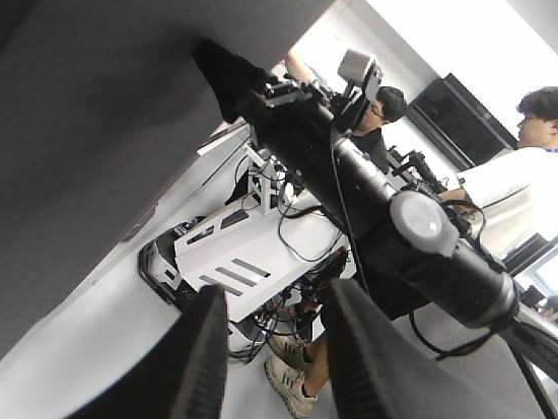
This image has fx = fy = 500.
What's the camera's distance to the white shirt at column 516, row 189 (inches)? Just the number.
62.8
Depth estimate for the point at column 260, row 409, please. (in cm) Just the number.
193.8
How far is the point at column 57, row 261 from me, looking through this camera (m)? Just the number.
0.507
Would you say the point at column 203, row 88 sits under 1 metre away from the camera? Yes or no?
yes
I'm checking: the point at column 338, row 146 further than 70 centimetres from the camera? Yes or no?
no
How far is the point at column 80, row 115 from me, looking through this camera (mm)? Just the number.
346
